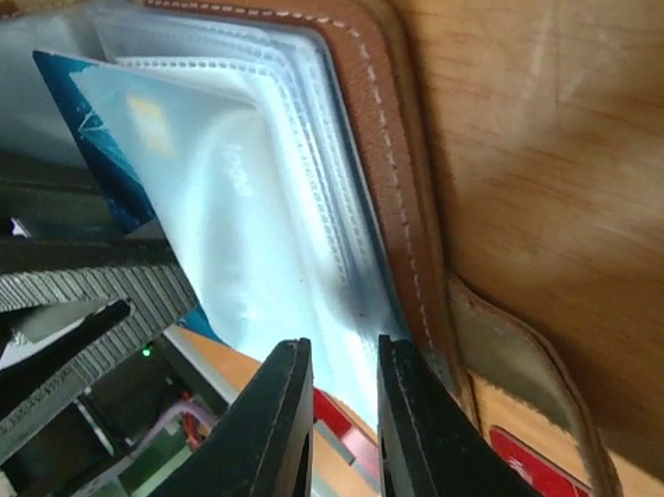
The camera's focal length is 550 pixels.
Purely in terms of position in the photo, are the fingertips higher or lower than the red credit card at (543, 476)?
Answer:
higher
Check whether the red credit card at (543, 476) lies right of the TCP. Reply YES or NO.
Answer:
YES
